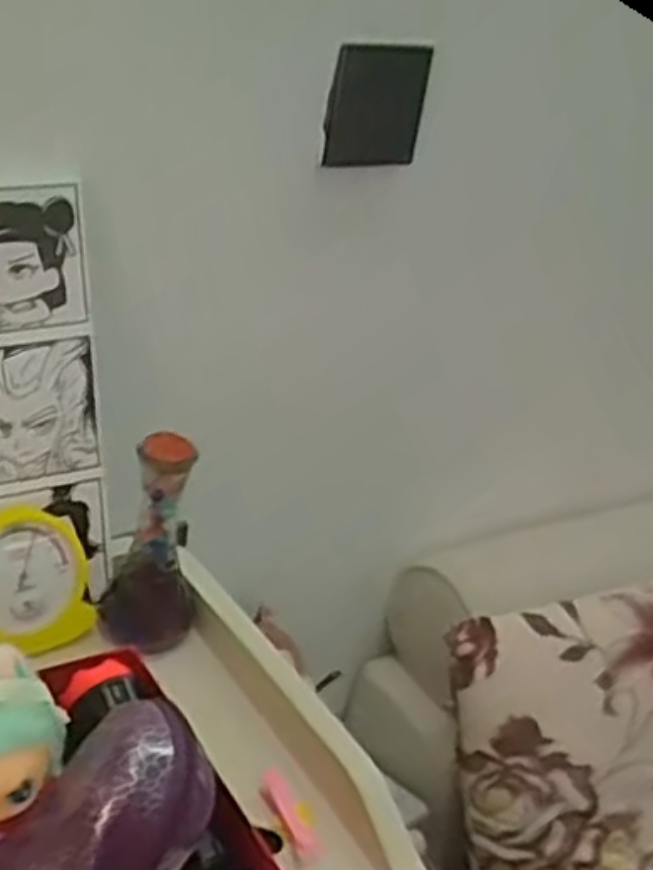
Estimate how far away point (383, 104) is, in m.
0.744
